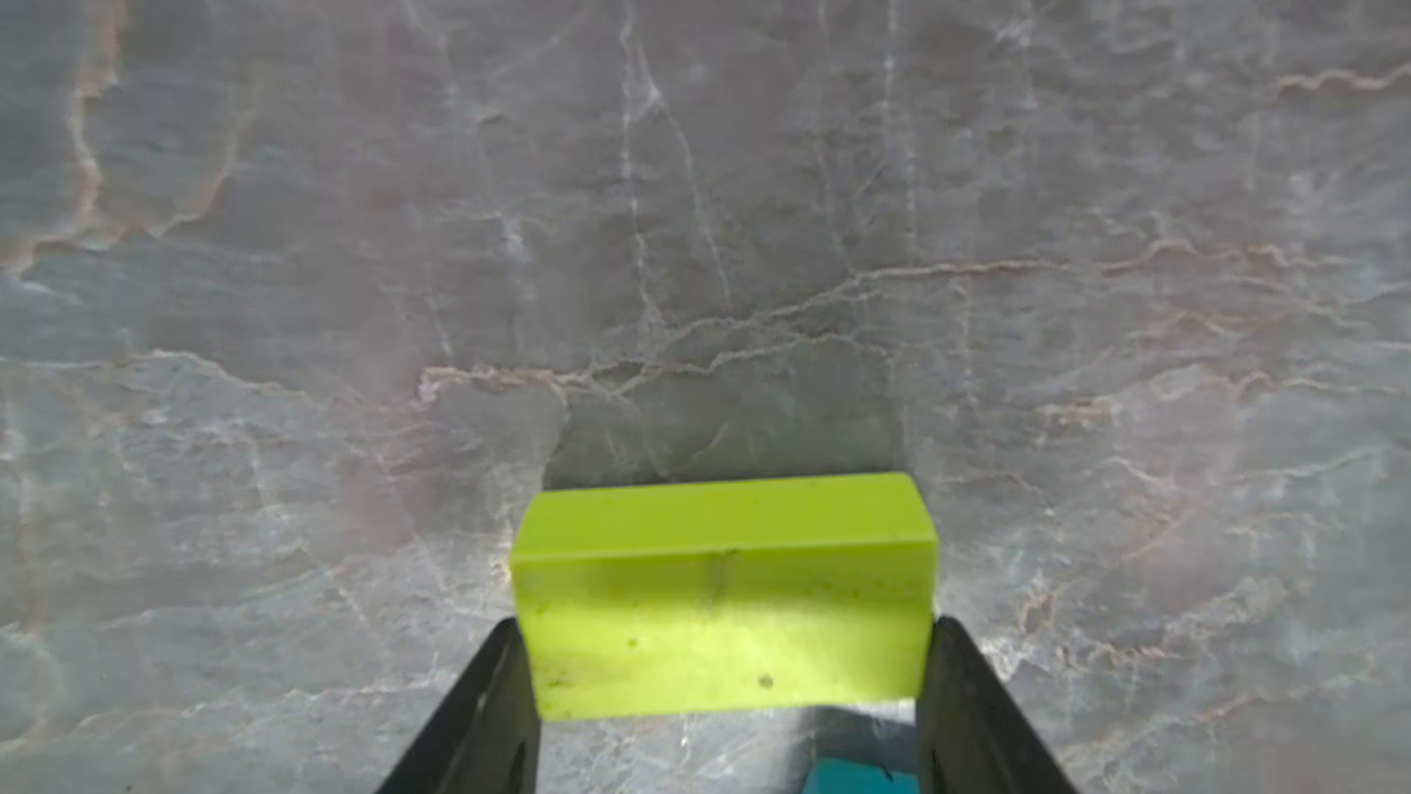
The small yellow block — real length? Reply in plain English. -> A ruler laid along the small yellow block would read about 2.4 inches.
